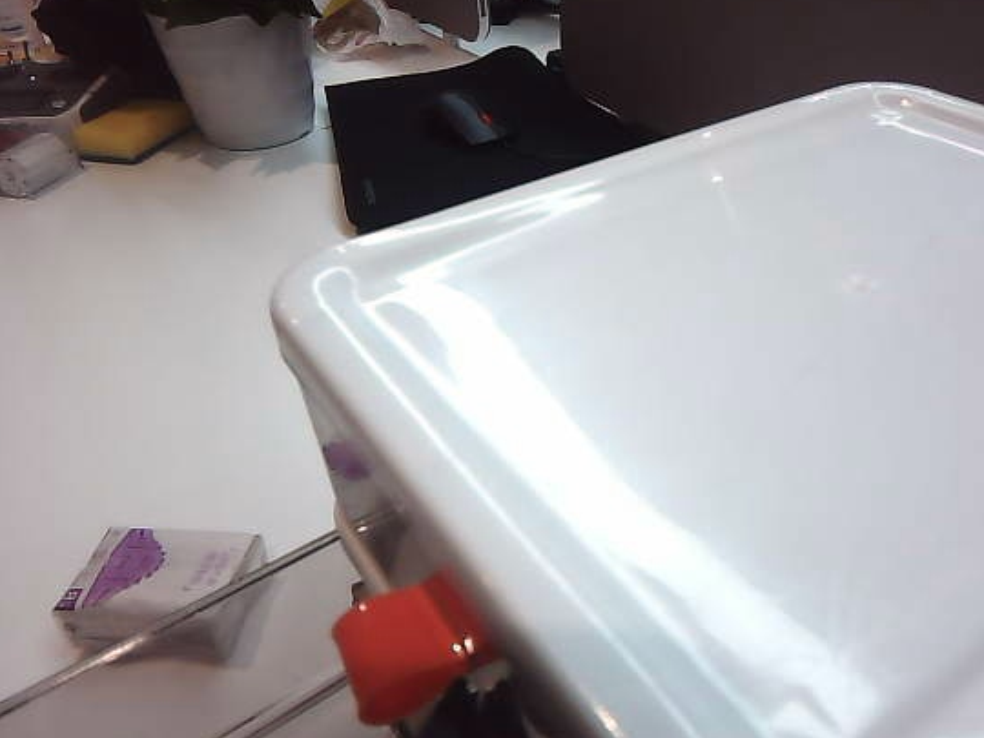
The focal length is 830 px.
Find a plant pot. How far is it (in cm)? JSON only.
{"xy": [241, 71], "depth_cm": 79.5}
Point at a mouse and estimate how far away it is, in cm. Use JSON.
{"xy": [463, 113], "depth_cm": 78.6}
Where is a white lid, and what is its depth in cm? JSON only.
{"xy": [755, 399], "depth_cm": 10.9}
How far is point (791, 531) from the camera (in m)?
0.09
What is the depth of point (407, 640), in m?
0.11
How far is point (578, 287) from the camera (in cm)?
13.7
